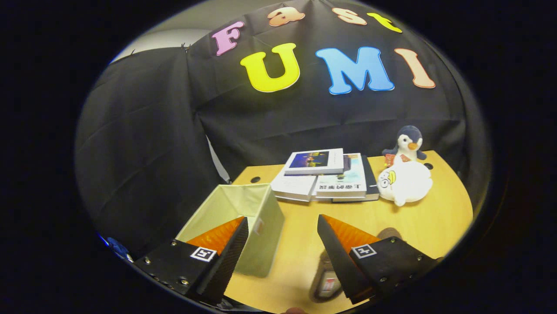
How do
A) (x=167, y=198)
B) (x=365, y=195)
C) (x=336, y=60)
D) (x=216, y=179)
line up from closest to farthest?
1. (x=365, y=195)
2. (x=336, y=60)
3. (x=167, y=198)
4. (x=216, y=179)

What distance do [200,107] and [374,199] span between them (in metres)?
1.031

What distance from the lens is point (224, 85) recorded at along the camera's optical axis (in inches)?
24.26

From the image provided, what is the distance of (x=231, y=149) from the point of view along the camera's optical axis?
83.3 cm

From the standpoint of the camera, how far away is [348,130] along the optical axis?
23.89 inches

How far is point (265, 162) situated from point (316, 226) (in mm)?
549

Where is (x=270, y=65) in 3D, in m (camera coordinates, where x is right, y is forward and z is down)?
(-0.059, 0.514, -0.504)

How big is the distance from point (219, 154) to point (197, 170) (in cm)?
19.9

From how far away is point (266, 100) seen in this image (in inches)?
24.91

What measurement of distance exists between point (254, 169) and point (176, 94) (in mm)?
735

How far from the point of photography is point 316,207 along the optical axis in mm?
436

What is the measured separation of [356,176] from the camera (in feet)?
1.353

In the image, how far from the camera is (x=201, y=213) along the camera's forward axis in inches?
12.28

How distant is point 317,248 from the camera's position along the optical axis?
28.5cm

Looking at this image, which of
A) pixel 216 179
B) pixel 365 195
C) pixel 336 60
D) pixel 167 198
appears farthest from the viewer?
pixel 216 179

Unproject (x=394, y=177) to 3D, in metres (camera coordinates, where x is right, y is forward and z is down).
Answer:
(0.331, 0.313, 0.064)

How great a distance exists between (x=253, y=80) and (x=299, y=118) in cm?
31.8

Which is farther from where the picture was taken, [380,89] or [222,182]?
[222,182]

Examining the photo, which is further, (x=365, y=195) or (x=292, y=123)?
(x=292, y=123)

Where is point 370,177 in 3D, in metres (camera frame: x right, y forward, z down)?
(0.314, 0.425, 0.075)

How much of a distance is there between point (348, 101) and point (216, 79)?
2.321ft

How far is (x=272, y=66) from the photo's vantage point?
1.691 ft
